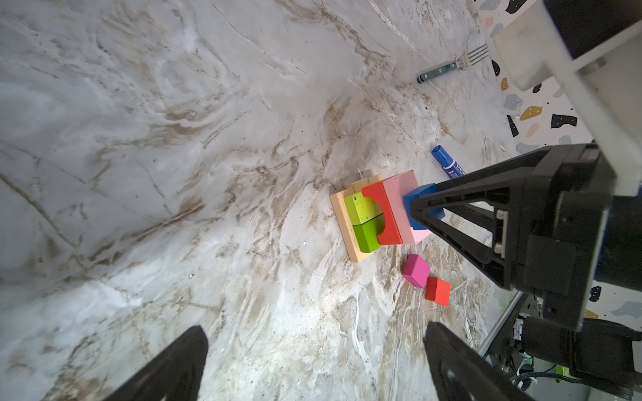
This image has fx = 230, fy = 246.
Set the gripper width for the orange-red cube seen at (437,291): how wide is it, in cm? About 3.6 centimetres, judging by the image.
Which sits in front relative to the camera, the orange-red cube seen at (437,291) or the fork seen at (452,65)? That's the orange-red cube.
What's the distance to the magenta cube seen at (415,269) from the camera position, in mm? I'd say 289 millimetres.
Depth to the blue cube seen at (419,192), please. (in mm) It's about 189 millimetres away.
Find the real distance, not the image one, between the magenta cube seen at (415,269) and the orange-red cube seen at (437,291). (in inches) Estimated: 2.0 inches.
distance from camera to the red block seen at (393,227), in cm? 21.4 centimetres.
